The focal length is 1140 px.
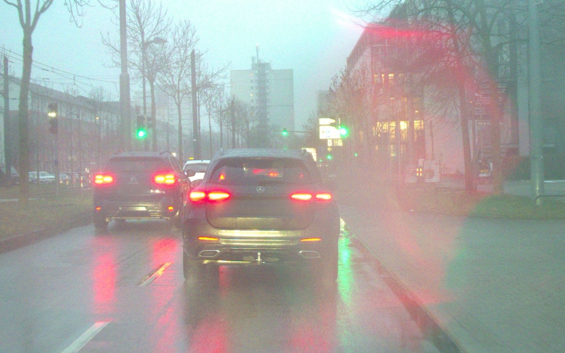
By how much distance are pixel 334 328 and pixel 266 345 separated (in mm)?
772

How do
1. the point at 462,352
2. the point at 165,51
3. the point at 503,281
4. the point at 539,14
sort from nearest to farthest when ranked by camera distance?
the point at 462,352 < the point at 503,281 < the point at 539,14 < the point at 165,51

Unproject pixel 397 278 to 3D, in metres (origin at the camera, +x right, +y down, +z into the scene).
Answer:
(1.27, 1.12, 12.60)

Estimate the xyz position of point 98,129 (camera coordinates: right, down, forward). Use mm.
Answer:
(-3692, -941, 22978)

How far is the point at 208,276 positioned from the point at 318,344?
4.71ft

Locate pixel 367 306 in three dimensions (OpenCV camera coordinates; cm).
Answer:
(95, 143, 1268)

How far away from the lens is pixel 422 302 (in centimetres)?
1258

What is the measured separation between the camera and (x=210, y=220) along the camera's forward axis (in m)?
12.7

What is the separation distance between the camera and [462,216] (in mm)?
26442

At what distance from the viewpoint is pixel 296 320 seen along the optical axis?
12669 mm

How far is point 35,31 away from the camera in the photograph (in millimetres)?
26356

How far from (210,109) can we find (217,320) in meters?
2.32

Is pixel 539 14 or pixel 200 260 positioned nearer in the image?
pixel 200 260

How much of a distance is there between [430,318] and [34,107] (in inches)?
620

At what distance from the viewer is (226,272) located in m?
12.7

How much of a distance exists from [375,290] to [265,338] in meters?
1.32

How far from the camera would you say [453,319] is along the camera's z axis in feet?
35.0

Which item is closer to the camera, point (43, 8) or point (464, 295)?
point (464, 295)

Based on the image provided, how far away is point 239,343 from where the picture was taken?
12616 millimetres

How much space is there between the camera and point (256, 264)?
1268 centimetres

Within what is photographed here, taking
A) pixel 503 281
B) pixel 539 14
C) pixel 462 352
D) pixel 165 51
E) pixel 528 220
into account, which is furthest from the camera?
pixel 165 51

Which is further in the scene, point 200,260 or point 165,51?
point 165,51

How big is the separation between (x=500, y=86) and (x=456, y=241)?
12.3 metres
